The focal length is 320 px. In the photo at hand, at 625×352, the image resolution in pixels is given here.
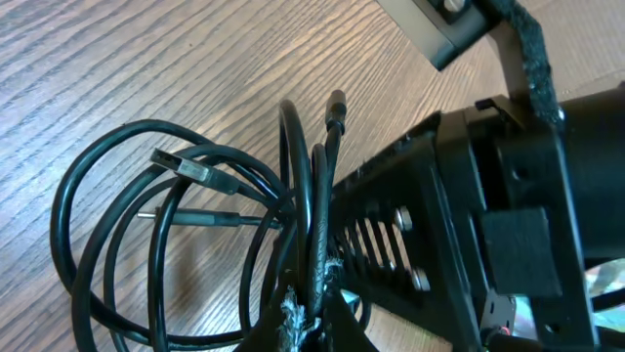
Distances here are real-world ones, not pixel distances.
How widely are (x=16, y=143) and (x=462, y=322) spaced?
236 mm

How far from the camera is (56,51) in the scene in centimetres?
19.7

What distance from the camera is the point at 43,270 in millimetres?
172

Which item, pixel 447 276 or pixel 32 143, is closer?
pixel 447 276

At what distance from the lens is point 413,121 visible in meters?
0.41

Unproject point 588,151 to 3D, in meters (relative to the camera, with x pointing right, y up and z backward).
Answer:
(0.081, 0.008, -0.093)

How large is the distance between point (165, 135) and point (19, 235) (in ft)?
0.32

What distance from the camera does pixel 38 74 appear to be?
0.620ft

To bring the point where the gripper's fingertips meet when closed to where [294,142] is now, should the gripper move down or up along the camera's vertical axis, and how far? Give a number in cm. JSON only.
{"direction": "up", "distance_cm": 4.5}

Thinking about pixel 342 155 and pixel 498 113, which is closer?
pixel 498 113

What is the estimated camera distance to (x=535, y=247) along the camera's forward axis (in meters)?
0.08

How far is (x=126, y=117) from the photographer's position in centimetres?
21.3

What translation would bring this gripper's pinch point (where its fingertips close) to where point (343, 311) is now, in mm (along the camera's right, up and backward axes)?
(7, 5, 27)

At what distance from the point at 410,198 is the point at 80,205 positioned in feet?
0.63

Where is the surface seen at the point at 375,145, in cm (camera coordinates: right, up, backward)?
(7.0, 3.6, -35.9)

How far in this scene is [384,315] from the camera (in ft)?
1.03

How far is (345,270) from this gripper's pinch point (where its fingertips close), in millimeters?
36

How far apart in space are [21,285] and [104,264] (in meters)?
0.04

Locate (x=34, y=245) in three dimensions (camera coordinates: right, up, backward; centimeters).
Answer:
(-15.3, -3.8, -17.3)

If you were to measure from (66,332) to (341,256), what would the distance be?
16.3 centimetres

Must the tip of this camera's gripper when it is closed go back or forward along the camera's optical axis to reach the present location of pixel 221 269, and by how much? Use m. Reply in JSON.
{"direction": "forward", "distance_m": 0.135}

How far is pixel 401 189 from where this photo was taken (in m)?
0.10

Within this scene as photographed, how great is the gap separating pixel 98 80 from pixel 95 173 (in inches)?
2.47

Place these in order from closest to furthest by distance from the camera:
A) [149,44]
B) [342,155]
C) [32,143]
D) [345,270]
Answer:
[345,270] < [32,143] < [149,44] < [342,155]

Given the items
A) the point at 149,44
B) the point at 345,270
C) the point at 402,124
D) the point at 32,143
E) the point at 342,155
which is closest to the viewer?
the point at 345,270

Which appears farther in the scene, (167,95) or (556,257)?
(167,95)

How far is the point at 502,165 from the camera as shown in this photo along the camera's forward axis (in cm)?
8.4
